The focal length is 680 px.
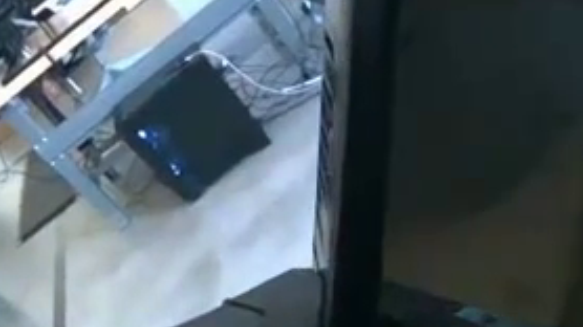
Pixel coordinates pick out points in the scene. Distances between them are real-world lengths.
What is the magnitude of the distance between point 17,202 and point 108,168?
0.87 meters

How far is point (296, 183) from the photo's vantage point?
2.17m

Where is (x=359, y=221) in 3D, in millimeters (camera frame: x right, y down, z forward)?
(8, 7, 83)

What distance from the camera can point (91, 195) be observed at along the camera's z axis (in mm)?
2497

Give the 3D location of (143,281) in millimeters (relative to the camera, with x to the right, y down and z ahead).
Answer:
(-495, 395, 2224)

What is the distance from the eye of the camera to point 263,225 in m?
2.09

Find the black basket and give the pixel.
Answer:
(334, 208)

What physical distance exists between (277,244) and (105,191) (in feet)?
2.90

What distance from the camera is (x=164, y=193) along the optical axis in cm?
259.3

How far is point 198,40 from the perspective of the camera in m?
2.48

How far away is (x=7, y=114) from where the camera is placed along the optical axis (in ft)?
7.63

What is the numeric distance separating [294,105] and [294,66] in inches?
7.44

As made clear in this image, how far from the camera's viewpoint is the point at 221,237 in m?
2.17

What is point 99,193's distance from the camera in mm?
2497

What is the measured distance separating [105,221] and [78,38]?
74.3cm
